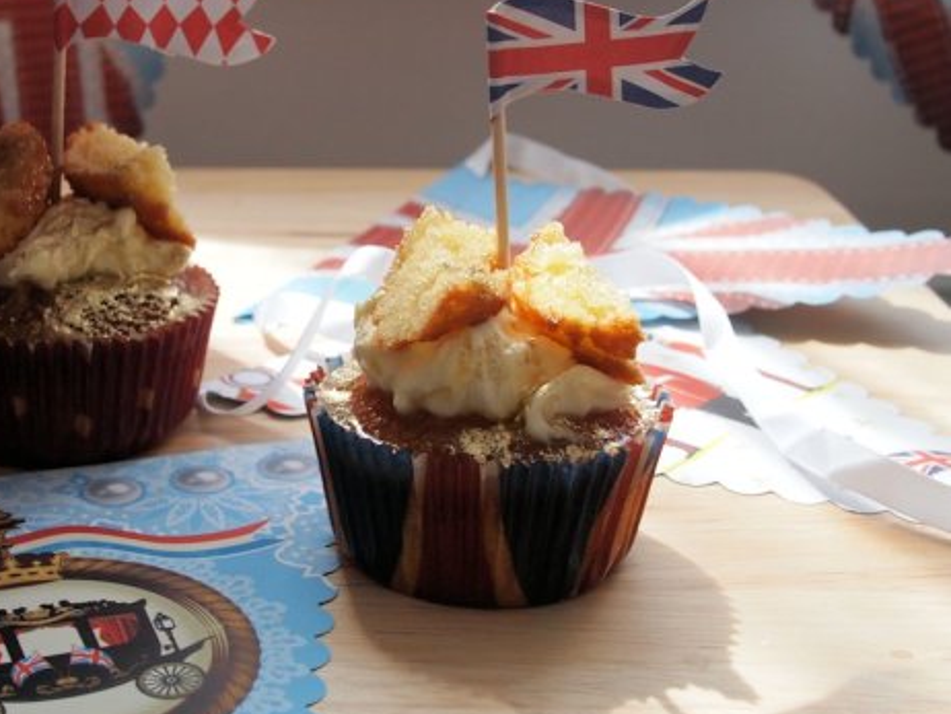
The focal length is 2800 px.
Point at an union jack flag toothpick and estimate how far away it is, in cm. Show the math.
Location: (585, 62)
Edge pixels: (488, 95), (702, 19)
Size in the image = √((702 - 488)² + (95 - 19)²) = 227 px
Real size ≈ 4.4 cm
Depth = focal length × real size / size in the image = 2800 × 4.4 / 227 = 54.3 cm
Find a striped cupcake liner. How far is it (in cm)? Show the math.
Location: (484, 515)
Edge pixels: (328, 503), (637, 523)
Size in the image = √((637 - 328)² + (523 - 503)²) = 310 px
Real size ≈ 5.9 cm
Depth = focal length × real size / size in the image = 2800 × 5.9 / 310 = 53.3 cm
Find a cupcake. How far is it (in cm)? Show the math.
Location: (488, 422)
Edge pixels: (480, 603), (492, 233)
Size in the image = √((492 - 480)² + (603 - 233)²) = 370 px
Real size ≈ 7.1 cm
Depth = focal length × real size / size in the image = 2800 × 7.1 / 370 = 53.7 cm
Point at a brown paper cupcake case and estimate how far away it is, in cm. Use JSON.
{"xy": [56, 385], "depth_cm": 58.8}
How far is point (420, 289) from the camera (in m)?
0.541
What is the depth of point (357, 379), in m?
0.561
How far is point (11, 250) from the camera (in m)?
0.592
